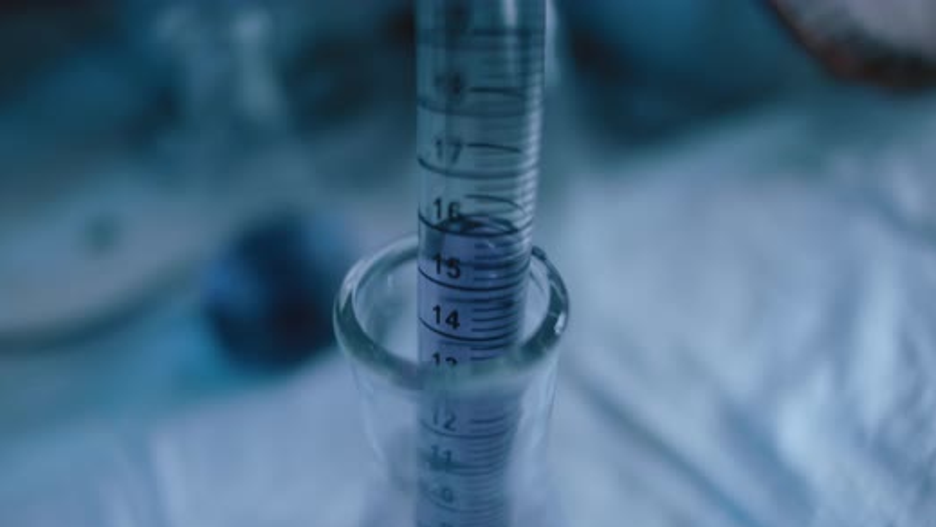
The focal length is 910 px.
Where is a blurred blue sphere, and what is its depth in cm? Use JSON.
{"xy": [278, 289], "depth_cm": 19.6}
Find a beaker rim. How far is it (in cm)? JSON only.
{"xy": [466, 370], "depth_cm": 12.3}
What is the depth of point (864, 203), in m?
0.239
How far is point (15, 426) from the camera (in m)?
0.193
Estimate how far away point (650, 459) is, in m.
0.184
